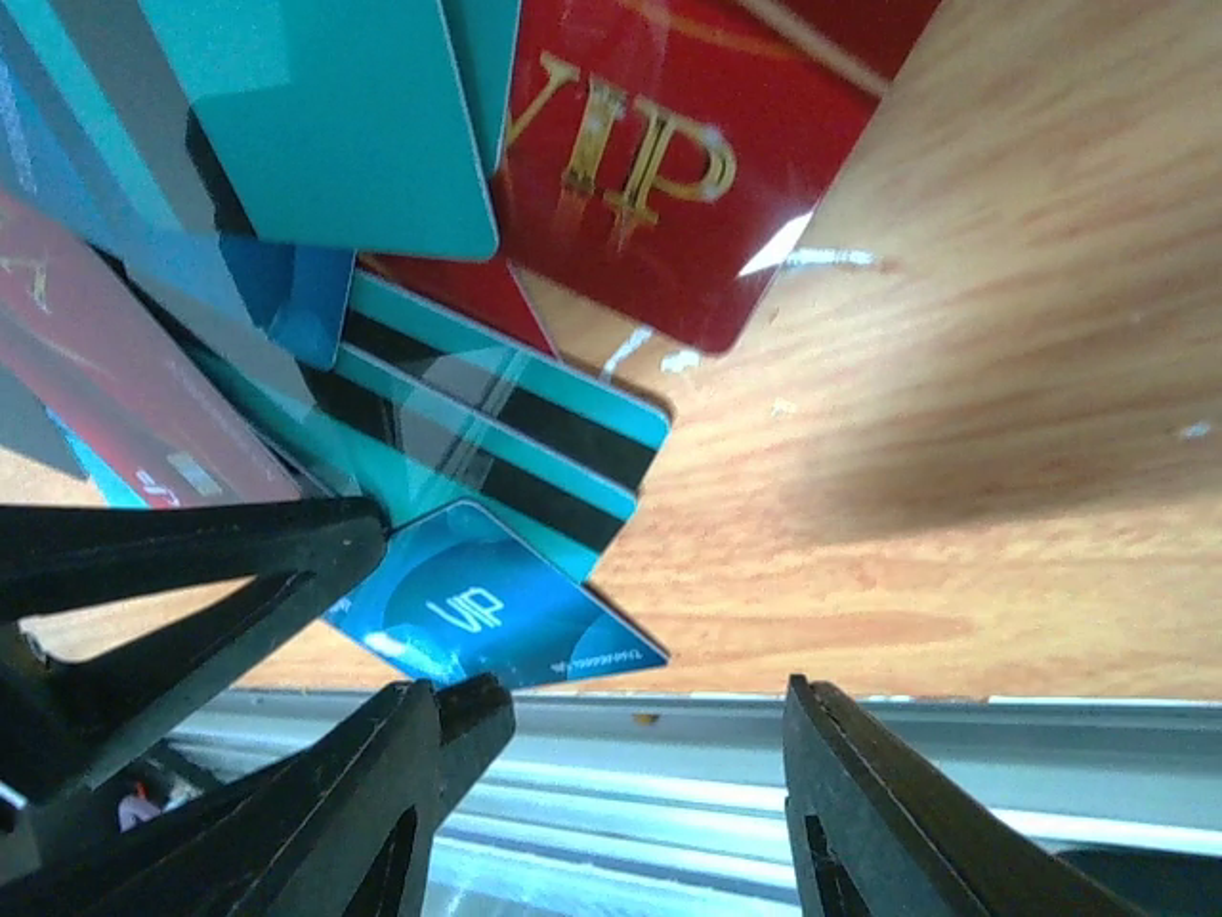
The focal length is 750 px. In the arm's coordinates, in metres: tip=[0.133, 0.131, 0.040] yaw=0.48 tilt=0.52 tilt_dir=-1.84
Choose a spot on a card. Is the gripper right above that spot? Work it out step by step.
Card: pixel (562, 409)
Spot straight below the gripper: (688, 527)
Error right in the image ≈ -0.019 m
Error up in the image ≈ 0.021 m
Image right, in the arm's axes = (cos(yaw), sin(yaw)) = (cos(0.48), sin(0.48)) = (0.887, 0.462)
Image up, in the arm's axes = (-sin(yaw), cos(yaw)) = (-0.462, 0.887)
Move = error right × image right + error up × image up = -0.019 × (0.887, 0.462) + 0.021 × (-0.462, 0.887) = (-0.027, 0.010) m
New position = tip + move = (0.133, 0.131) + (-0.027, 0.010) = (0.106, 0.141) m
Distance to move = √((-0.027)² + 0.010²) = 0.029 m
Lined up (within 0.02 m)? 0.029 ≥ 0.02, so no
